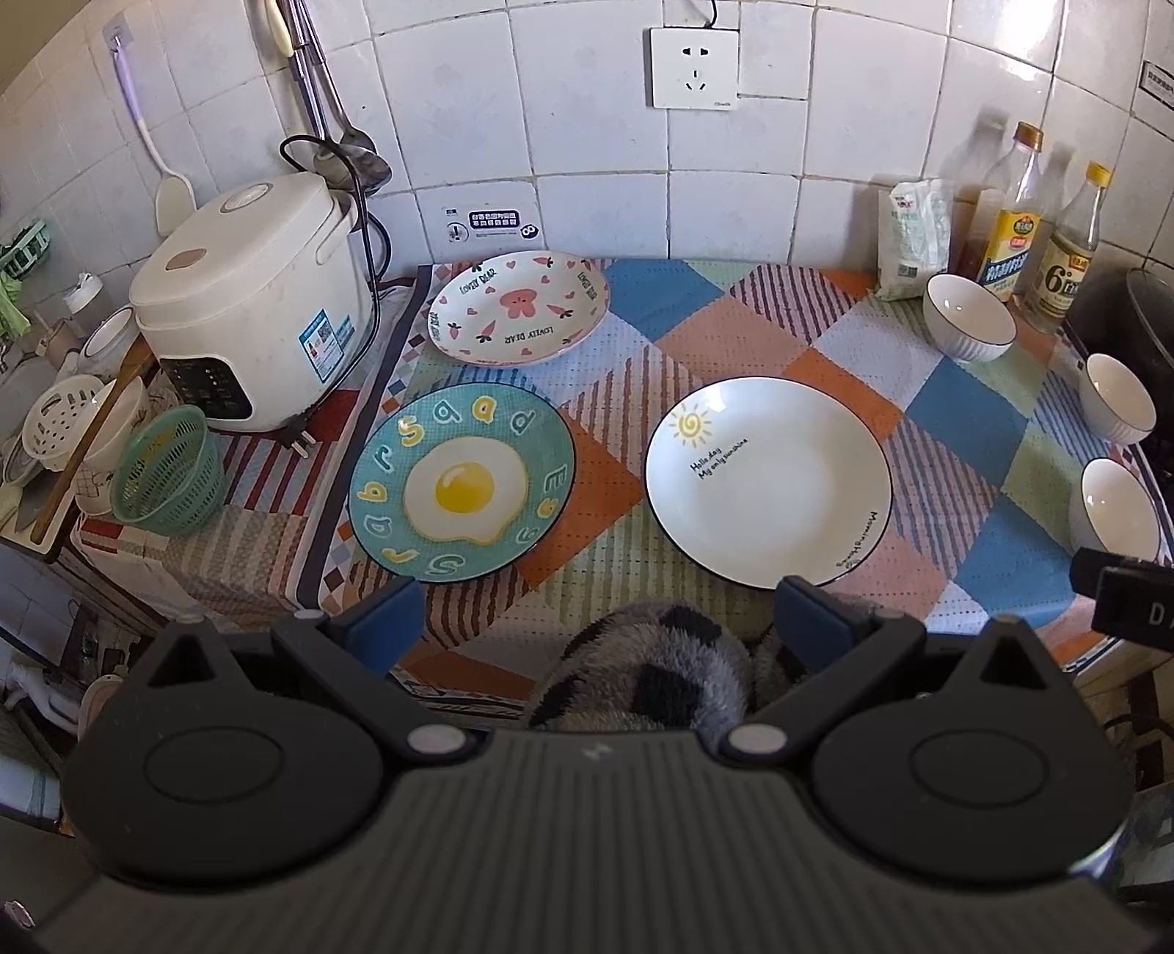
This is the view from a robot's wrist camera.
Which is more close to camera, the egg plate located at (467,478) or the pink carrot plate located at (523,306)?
the egg plate
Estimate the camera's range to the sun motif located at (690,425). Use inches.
18.5 inches
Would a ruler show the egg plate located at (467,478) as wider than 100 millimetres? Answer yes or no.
yes
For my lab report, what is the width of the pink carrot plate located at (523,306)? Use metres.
0.202 metres
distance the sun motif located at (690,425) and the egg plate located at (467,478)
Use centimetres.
20.1 centimetres
